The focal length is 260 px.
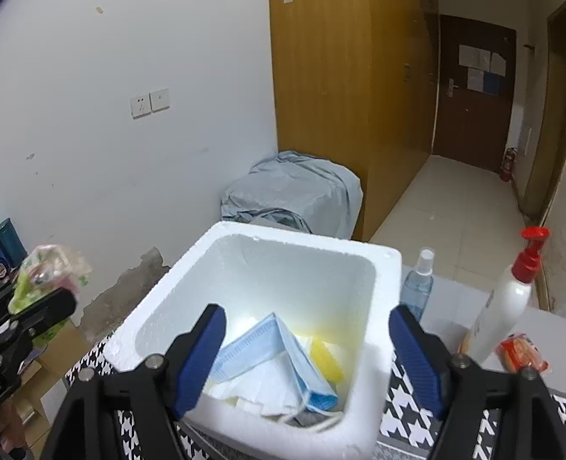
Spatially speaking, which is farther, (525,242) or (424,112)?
(424,112)

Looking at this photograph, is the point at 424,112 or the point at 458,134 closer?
the point at 424,112

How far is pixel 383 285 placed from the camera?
17.3 centimetres

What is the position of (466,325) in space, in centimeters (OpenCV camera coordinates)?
(25.7, 13.5, 28.7)

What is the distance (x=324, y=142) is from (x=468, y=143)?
8.866ft

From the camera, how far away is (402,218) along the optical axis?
1883 millimetres

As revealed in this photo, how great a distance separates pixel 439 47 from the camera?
7.569 ft

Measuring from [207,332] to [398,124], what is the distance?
1.811m

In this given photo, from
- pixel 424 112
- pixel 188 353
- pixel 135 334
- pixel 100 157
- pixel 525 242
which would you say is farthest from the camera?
pixel 424 112

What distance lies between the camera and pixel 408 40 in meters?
1.315

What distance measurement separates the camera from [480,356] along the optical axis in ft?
0.664

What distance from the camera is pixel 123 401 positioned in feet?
0.192

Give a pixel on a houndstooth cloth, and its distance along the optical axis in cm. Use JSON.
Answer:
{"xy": [409, 401], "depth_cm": 22.2}

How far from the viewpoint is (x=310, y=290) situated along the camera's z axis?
23.2 centimetres

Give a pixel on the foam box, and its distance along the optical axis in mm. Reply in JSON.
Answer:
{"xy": [258, 242], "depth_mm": 237}

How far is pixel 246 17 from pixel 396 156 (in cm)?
133.2

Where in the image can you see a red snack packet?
(520, 351)

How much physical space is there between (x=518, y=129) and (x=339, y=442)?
3830mm

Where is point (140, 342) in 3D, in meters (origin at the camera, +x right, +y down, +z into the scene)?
(-0.104, 0.078, 0.155)

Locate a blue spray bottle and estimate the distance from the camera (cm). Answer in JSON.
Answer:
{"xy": [418, 285], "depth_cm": 26.1}

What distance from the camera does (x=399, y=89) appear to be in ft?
4.540
